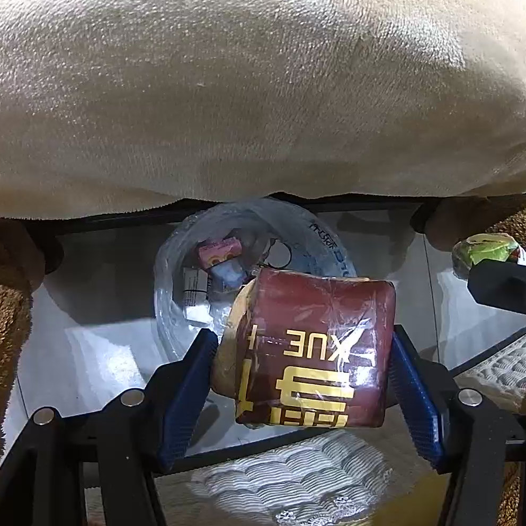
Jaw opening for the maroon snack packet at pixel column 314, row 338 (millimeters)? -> Roughly 50 millimeters.
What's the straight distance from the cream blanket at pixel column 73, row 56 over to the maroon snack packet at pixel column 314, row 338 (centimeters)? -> I'd say 11.7 centimeters.
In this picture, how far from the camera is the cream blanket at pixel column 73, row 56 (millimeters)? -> Close to 64 millimeters.
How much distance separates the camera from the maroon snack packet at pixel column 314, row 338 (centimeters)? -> Roughly 10.4 centimeters.
